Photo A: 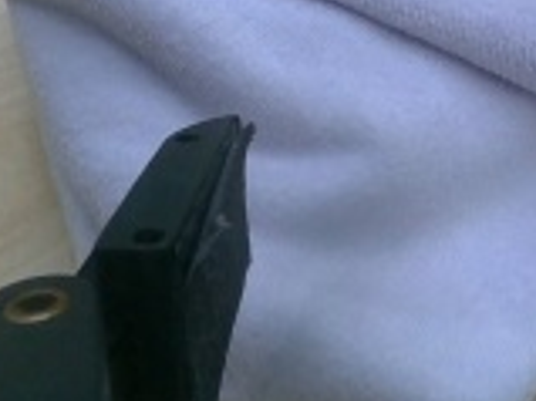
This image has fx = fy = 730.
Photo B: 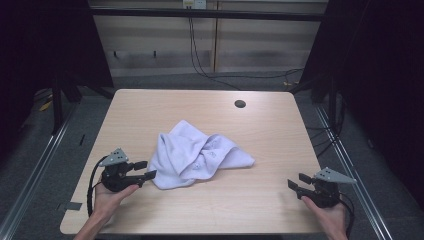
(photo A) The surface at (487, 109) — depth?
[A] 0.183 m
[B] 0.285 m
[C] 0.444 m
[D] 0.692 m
A
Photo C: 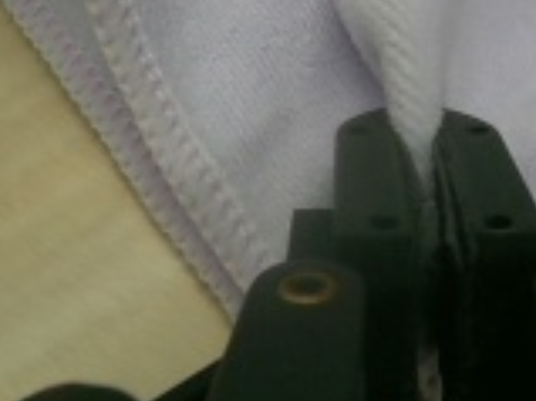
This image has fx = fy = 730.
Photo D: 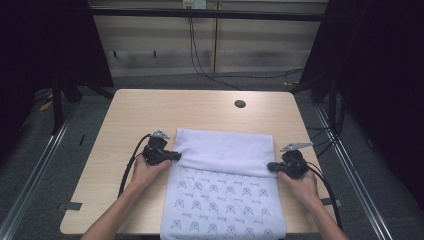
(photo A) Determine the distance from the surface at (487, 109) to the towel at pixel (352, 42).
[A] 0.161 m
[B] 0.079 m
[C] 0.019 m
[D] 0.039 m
D
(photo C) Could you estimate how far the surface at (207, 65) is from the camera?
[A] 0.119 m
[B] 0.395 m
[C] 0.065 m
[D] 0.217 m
A
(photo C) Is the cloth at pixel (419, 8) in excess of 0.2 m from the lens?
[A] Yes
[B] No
B
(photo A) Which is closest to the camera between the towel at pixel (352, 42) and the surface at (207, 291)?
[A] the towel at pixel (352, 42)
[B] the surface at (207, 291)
B
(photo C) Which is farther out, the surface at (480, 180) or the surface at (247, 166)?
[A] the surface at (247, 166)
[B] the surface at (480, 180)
A
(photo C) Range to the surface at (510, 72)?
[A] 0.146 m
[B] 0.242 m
A
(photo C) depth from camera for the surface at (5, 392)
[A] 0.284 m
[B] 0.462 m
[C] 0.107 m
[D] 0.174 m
C
